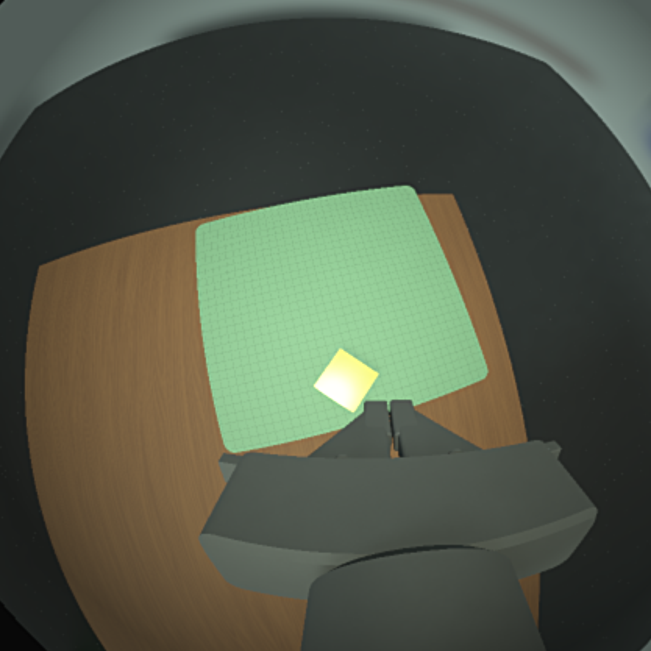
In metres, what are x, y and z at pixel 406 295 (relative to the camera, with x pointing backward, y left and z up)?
(-0.411, -0.117, 0.043)

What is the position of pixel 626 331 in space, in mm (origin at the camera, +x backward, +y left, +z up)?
(-1243, -2062, -101)

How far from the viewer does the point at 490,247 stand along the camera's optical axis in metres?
1.377

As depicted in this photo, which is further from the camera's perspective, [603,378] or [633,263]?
[633,263]

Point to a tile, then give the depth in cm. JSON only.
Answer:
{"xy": [345, 380], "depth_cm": 37.5}

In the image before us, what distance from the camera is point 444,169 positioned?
1.523 meters

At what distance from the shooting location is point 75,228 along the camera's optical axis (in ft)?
4.632

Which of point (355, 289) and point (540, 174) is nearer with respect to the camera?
point (355, 289)

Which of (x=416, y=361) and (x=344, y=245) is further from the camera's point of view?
(x=344, y=245)

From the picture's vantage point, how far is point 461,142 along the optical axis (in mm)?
1608

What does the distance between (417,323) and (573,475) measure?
159.4 centimetres

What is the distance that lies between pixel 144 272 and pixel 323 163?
4.624ft

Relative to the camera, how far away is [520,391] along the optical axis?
1174mm

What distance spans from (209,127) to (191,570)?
7.418 ft

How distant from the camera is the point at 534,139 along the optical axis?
170.0 cm

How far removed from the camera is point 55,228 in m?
1.420

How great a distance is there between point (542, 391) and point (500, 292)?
0.569 meters

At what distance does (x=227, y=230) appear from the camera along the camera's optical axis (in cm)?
43.8
